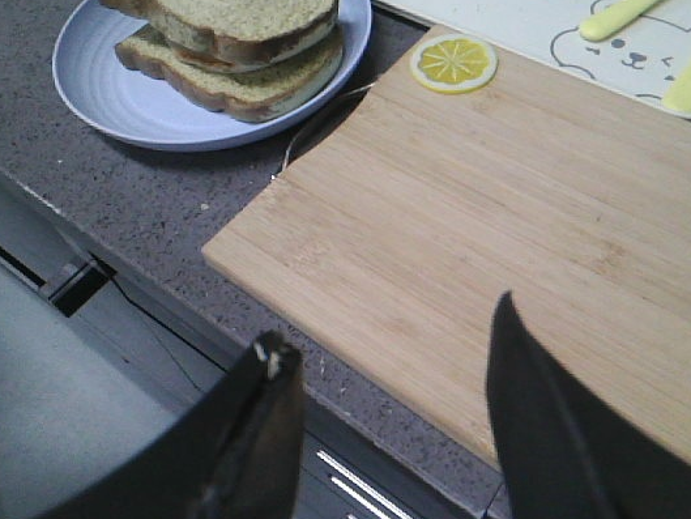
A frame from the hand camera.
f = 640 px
### Is the cutting board at pixel (638, 232) more or less of a hazard to an arm working on the left side of the view than to one on the right?
Less

### Which vertical rule-of-thirds line is the cutting board at pixel (638, 232) nearer to: right or left?
Right

